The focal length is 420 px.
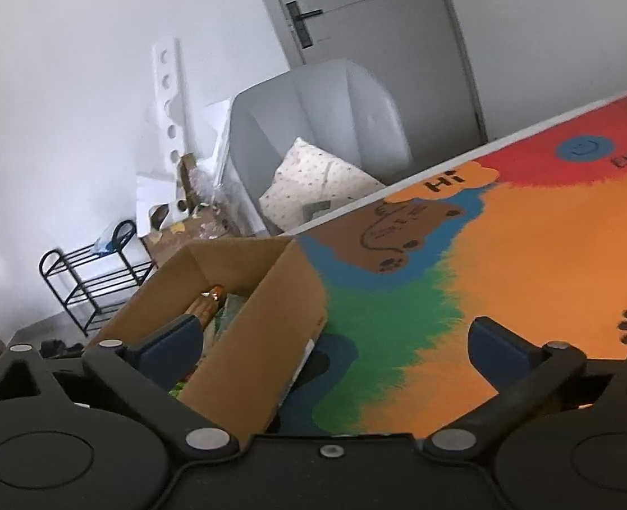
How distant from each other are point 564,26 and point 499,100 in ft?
2.379

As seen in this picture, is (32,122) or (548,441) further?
(32,122)

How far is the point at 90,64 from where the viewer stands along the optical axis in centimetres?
168.8

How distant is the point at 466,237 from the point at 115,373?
44.1 cm

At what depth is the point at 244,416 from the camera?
0.301 metres

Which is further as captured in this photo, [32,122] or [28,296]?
[28,296]

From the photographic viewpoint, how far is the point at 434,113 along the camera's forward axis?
2.053 meters

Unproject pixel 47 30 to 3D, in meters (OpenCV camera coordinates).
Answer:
(-1.355, -1.078, 1.560)

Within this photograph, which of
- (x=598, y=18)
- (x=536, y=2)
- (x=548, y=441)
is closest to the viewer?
(x=548, y=441)

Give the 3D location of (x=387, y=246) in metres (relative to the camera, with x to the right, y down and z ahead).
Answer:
(0.090, -0.010, 0.507)

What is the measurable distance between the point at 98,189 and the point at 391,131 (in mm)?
1616

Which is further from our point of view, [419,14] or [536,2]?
[419,14]

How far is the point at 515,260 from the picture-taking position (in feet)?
1.289

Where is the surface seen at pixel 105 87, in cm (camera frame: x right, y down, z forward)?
(-103.1, -79.3, 175.3)

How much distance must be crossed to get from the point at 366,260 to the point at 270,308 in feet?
0.627

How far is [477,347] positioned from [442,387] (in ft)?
0.692

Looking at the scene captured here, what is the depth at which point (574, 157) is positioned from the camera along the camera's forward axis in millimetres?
498

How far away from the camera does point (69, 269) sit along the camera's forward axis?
213.5 cm

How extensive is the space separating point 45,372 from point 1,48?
2.420m

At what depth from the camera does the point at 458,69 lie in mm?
1947

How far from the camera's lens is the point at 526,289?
0.355m

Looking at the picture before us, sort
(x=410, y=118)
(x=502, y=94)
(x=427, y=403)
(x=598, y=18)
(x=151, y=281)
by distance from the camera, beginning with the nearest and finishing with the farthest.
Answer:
(x=427, y=403)
(x=151, y=281)
(x=598, y=18)
(x=502, y=94)
(x=410, y=118)

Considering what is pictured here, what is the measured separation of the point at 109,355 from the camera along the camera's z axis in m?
0.086
